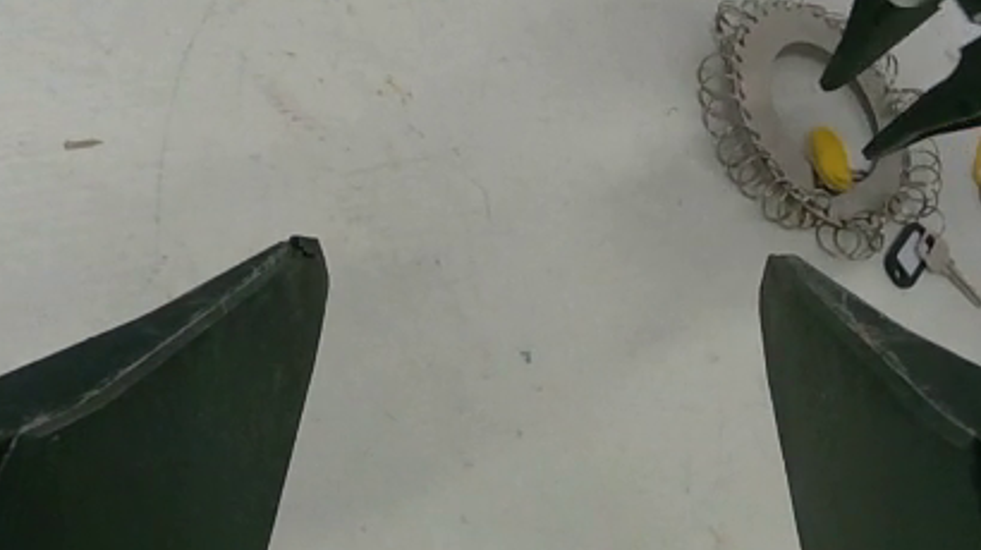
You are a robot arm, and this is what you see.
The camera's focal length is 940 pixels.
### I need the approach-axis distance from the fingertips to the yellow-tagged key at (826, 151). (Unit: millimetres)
The yellow-tagged key at (826, 151): 249 millimetres.

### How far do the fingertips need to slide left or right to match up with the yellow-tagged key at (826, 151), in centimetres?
Roughly 14.1 centimetres right for the yellow-tagged key at (826, 151).

